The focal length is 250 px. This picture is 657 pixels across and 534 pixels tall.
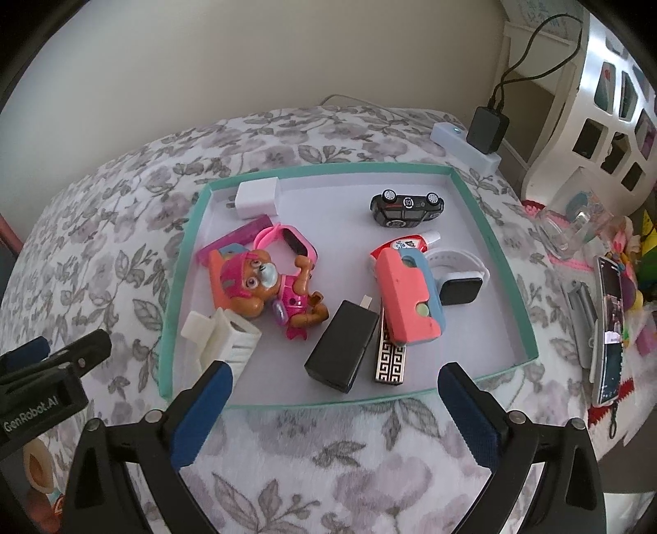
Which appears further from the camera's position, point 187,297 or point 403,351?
point 187,297

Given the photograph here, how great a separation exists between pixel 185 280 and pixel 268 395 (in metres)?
0.122

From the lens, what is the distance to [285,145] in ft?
1.039

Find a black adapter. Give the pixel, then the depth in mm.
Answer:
[343,347], 144 mm

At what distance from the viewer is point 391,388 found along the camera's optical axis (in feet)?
0.549

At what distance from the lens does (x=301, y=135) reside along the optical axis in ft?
1.089

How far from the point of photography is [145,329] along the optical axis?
0.192 metres

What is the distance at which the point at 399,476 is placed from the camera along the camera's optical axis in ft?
0.447

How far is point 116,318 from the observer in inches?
7.76

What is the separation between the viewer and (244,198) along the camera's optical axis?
0.739 feet

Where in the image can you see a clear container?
(567,234)

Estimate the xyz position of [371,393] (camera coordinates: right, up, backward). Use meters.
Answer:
(0.027, -0.073, -0.166)

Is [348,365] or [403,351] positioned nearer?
[348,365]

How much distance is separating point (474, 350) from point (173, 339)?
0.787ft

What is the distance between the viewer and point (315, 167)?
24.5cm

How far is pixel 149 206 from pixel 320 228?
25.0 cm

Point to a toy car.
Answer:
(407, 208)

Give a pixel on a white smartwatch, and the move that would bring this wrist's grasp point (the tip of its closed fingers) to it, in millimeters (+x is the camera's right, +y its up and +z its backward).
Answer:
(460,284), offset (94, 41, -42)

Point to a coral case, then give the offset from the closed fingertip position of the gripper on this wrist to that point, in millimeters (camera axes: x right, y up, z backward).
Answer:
[407, 296], offset (47, 32, -30)

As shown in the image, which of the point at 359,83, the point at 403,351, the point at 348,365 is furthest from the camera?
the point at 359,83

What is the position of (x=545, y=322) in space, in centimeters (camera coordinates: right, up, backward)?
(21.2, -3.2, -18.5)

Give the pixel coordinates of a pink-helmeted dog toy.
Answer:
[267,288]

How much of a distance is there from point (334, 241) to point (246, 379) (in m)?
0.140
